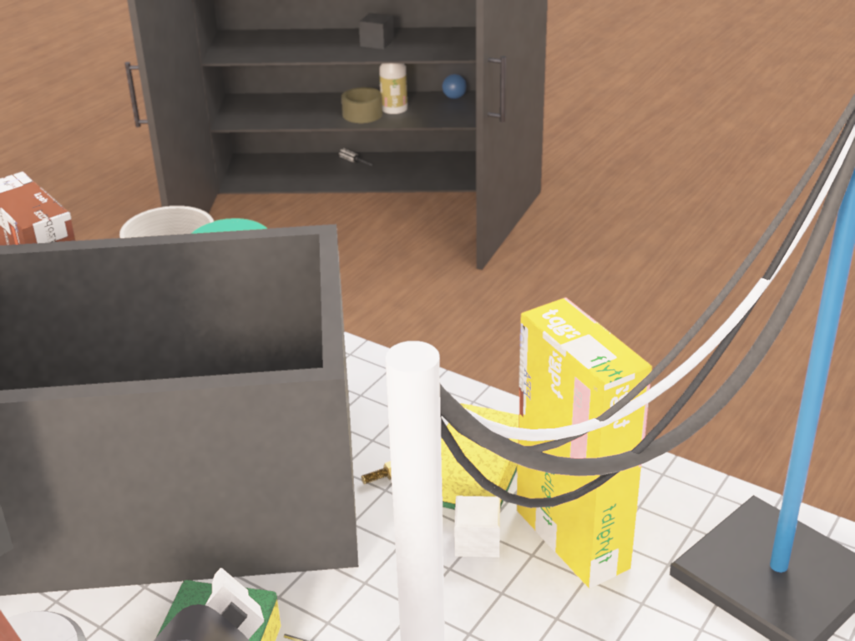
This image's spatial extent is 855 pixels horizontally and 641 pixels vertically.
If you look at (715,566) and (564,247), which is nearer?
(715,566)

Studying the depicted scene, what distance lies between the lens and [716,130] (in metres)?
3.110

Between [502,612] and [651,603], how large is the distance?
104 millimetres

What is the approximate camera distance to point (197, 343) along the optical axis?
971 millimetres

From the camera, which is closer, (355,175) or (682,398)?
(682,398)

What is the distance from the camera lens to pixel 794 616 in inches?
31.56

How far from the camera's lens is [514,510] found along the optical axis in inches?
35.93

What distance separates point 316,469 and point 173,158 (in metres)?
1.803

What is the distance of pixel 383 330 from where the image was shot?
2.396 m

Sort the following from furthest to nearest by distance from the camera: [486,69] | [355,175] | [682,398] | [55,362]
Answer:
[355,175], [486,69], [55,362], [682,398]

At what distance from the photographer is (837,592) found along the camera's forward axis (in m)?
0.818

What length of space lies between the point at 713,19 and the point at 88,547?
3.322m

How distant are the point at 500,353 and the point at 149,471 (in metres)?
1.559

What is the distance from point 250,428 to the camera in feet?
2.585

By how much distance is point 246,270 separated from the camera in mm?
937

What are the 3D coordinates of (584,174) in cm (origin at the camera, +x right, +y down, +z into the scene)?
(38.0, -35.6, 292.9)

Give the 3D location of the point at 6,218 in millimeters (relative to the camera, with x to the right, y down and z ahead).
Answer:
(-328, -80, 940)
